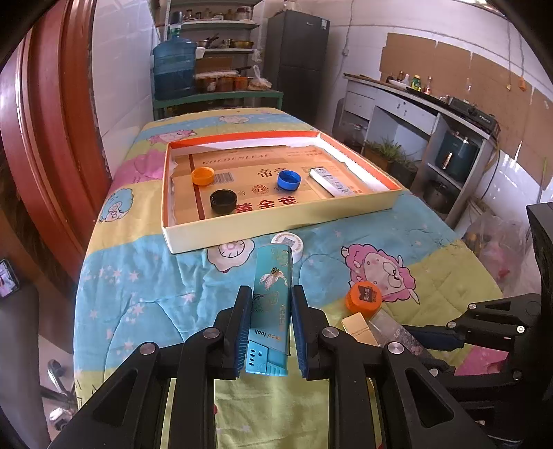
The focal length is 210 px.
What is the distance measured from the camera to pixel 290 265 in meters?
0.133

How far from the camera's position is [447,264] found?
205 mm

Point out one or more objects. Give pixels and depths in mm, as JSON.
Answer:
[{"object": "flat pack", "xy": [328, 181], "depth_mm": 280}]

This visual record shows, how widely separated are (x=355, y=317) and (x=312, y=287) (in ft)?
0.153

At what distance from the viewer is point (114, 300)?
0.140 m

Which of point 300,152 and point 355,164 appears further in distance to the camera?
point 300,152

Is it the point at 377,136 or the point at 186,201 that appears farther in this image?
the point at 377,136

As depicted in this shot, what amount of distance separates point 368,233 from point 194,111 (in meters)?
2.028

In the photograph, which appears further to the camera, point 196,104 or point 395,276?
point 196,104

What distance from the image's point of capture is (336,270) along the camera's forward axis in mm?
189

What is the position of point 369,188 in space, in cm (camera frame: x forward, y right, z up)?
(30.8, 15.4, 7.6)

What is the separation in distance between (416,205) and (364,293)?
23.9 centimetres

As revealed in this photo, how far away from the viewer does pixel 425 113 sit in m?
0.853

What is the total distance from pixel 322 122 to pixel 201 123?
231.5cm

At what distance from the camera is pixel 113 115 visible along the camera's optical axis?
11.24 inches

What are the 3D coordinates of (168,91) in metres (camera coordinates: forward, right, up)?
(0.922, -0.608, 0.848)

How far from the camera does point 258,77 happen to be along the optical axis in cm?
108.6

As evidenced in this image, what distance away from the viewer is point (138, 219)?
212 millimetres
